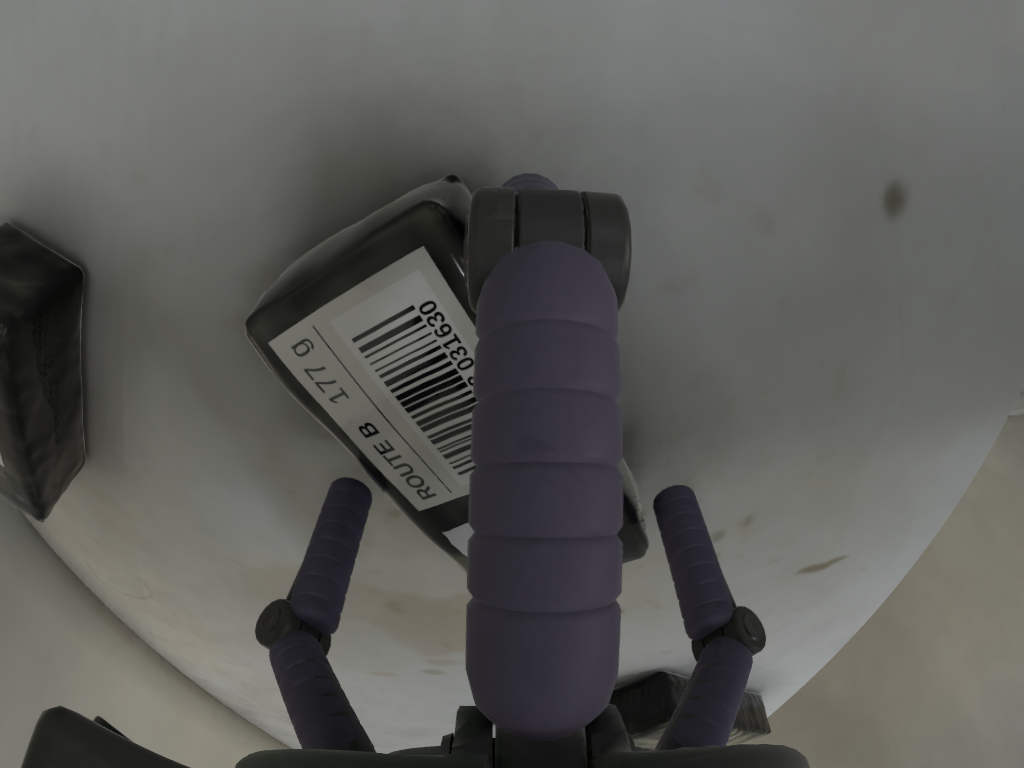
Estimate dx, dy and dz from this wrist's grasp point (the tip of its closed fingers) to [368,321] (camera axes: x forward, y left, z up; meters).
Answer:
(-0.034, 0.031, 0.023)

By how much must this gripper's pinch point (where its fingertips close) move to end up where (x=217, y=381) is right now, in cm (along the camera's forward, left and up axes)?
(1.9, 10.3, 1.1)

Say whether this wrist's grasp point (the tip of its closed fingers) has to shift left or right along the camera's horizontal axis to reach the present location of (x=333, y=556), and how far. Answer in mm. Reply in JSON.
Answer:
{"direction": "left", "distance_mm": 48}

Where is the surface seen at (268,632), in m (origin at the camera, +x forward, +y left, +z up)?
(0.099, 0.059, -0.060)

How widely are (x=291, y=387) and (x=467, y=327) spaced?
1.77 inches

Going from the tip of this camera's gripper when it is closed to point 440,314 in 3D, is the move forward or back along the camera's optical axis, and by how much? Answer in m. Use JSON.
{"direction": "back", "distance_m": 0.034}

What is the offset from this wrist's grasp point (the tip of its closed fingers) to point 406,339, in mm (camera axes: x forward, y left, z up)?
(-31, 23, 19)

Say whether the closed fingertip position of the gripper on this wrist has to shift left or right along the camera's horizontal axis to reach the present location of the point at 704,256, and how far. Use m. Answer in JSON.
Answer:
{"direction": "right", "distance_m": 0.052}

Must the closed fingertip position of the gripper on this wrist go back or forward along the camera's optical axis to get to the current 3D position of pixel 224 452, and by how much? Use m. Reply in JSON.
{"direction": "forward", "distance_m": 0.039}

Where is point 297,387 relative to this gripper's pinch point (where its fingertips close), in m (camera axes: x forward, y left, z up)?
(-0.024, 0.051, 0.009)

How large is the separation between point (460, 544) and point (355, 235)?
90 mm

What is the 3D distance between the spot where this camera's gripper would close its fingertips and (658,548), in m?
0.114

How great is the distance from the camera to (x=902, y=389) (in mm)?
155

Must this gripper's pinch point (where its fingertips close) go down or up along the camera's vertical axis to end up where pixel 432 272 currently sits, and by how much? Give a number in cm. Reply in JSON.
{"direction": "up", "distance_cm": 3.1}

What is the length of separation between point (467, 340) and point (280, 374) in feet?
0.148

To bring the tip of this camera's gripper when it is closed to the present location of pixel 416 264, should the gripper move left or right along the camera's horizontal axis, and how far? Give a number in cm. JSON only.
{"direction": "left", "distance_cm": 2.0}

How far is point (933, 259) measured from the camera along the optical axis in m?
0.123

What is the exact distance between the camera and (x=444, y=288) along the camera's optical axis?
0.306 feet

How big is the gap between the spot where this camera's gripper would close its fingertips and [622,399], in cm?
4.2

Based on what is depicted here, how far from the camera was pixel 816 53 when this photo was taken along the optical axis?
92 millimetres
